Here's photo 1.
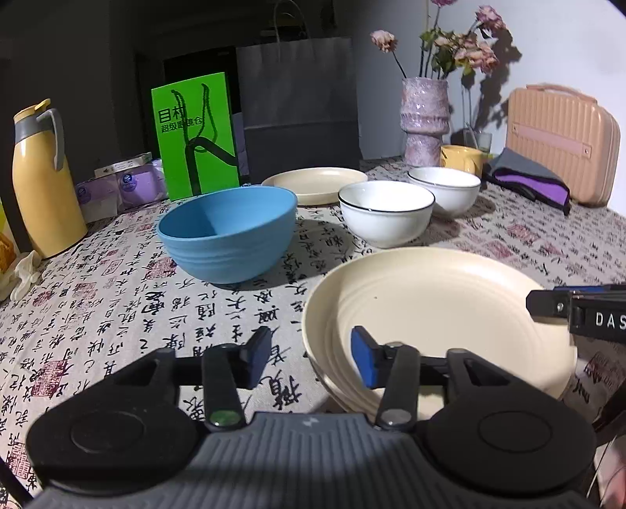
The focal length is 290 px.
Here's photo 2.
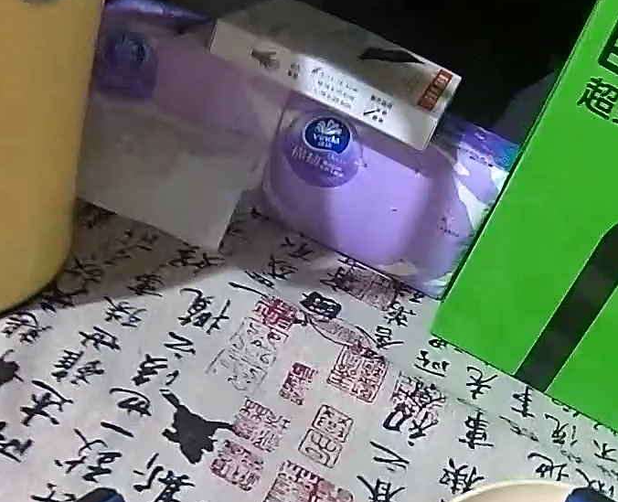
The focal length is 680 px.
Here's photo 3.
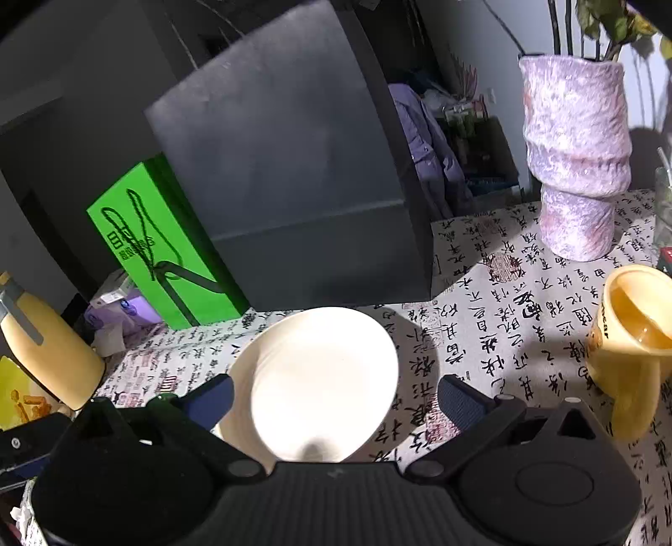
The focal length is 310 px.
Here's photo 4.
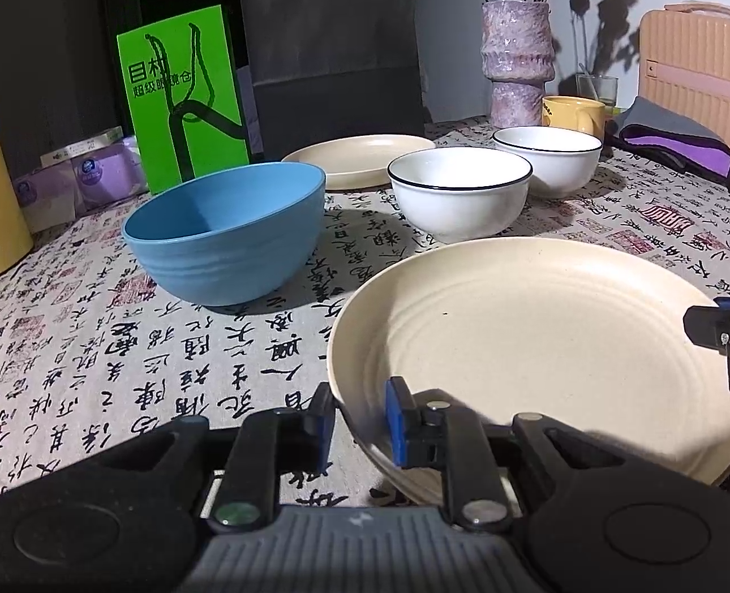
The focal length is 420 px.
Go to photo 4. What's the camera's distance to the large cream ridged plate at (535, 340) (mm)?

208

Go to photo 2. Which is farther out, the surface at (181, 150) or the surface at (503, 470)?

surface at (181, 150)

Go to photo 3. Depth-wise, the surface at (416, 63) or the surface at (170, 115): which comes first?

surface at (170, 115)

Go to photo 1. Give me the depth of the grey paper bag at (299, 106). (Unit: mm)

589

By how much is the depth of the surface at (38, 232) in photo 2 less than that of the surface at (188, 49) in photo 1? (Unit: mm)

3131

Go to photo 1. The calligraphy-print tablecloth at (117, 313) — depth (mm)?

265

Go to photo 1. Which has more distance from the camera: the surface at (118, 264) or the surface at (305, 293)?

surface at (118, 264)

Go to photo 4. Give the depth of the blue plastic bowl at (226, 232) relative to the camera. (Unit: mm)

226

